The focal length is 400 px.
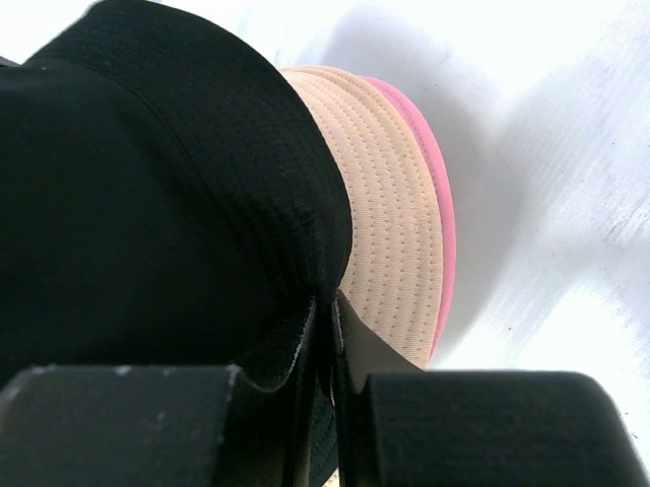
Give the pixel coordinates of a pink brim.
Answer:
[444, 213]

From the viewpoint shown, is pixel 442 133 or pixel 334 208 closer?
pixel 334 208

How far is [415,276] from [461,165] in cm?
8.8

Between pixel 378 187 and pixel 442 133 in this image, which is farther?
pixel 442 133

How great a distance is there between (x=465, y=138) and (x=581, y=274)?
93mm

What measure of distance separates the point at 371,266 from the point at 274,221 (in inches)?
2.11

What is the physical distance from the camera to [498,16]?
0.671 ft

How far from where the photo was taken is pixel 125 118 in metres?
0.134

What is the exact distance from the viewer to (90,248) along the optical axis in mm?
122

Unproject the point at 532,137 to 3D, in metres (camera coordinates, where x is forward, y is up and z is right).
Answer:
(0.196, 0.054, 0.101)

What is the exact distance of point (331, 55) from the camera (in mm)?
301

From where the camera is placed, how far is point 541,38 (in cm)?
19.0

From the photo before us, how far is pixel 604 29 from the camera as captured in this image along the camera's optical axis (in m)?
0.171

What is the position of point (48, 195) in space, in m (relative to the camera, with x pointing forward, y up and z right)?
(0.120, 0.016, -0.086)

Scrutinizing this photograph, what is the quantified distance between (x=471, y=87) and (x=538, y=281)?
111 mm

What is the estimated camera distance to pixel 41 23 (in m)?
0.525

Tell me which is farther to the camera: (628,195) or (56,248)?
(628,195)

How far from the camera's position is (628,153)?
0.551ft
